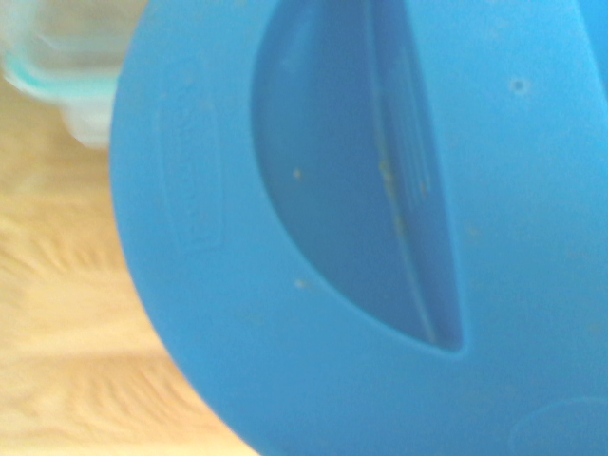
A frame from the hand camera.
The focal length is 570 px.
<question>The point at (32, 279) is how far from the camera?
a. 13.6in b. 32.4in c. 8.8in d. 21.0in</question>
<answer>a. 13.6in</answer>
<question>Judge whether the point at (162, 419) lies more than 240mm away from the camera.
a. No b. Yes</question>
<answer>b. Yes</answer>
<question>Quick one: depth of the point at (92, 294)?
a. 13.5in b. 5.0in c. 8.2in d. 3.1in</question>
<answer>a. 13.5in</answer>
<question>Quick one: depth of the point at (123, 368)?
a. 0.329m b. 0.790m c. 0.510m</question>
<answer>a. 0.329m</answer>
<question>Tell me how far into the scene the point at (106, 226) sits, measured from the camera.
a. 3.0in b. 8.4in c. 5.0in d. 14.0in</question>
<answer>d. 14.0in</answer>
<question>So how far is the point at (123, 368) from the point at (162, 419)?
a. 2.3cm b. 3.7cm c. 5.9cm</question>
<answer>b. 3.7cm</answer>
